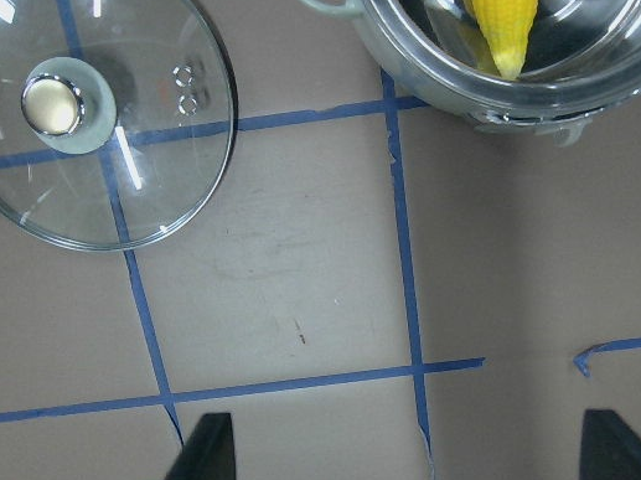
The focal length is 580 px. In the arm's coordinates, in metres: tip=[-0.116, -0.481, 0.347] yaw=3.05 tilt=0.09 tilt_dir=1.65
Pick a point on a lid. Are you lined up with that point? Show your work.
Lid: pixel (94, 174)
Spot straight below the gripper: (380, 211)
Error right in the image: about -0.240 m
Error up in the image: about 0.038 m
Image right, in the arm's axes = (cos(yaw), sin(yaw)) = (cos(3.05), sin(3.05)) = (-0.996, 0.091)
Image up, in the arm's axes = (-sin(yaw), cos(yaw)) = (-0.091, -0.996)
Move = error right * image right + error up * image up = -0.240 * (-0.996, 0.091) + 0.038 * (-0.091, -0.996) = (0.236, -0.060) m
Target = tip + move = (-0.116, -0.481) + (0.236, -0.060) = (0.120, -0.541) m
Length of the move = sqrt(0.236^2 + (-0.060)^2) = 0.244 m
Lined up (within 0.02 m)? 0.244 >= 0.02, so no
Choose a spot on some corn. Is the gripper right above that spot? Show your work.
Corn: pixel (502, 20)
Spot straight below the gripper: (380, 211)
Error right in the image: about 0.079 m
Error up in the image: about 0.137 m
Image right, in the arm's axes = (cos(yaw), sin(yaw)) = (cos(3.05), sin(3.05)) = (-0.996, 0.091)
Image up, in the arm's axes = (-sin(yaw), cos(yaw)) = (-0.091, -0.996)
Move = error right * image right + error up * image up = 0.079 * (-0.996, 0.091) + 0.137 * (-0.091, -0.996) = (-0.091, -0.129) m
Target = tip + move = (-0.116, -0.481) + (-0.091, -0.129) = (-0.207, -0.610) m
Length of the move = sqrt((-0.091)^2 + (-0.129)^2) = 0.158 m
Lined up (within 0.02 m)? 0.158 >= 0.02, so no
